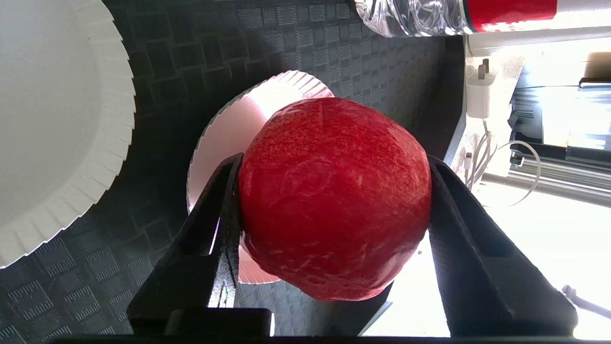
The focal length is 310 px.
The nearer to the camera, of pixel (120,24) and the paper plate at pixel (248,119), is pixel (120,24).
Along the camera's viewing axis, pixel (154,171) is 12.0 cm out.
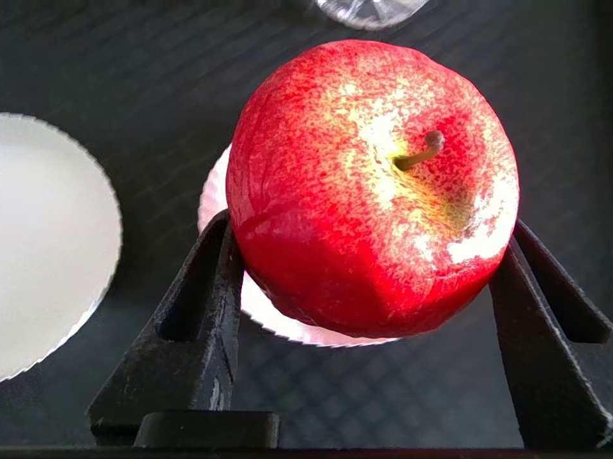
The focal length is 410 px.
The nearer to the camera, of pixel (105,181) and pixel (543,407), is pixel (543,407).
Along the camera's viewing axis, pixel (16,354) is 15.4 cm out.
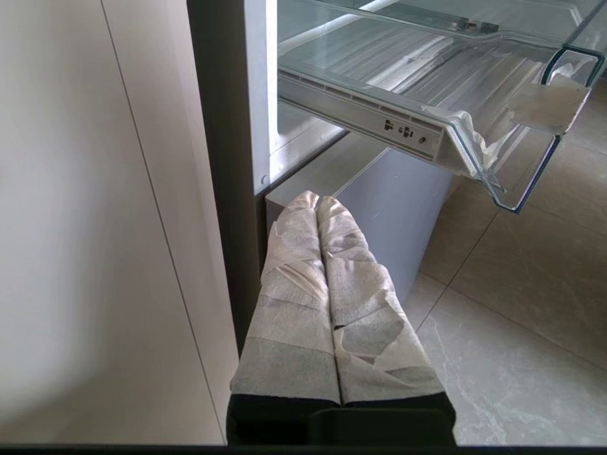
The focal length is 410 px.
The nearer to the camera, of pixel (416,33) and pixel (526,272), is pixel (416,33).
Along the camera's viewing axis, pixel (50,189) is 25.7 cm out.
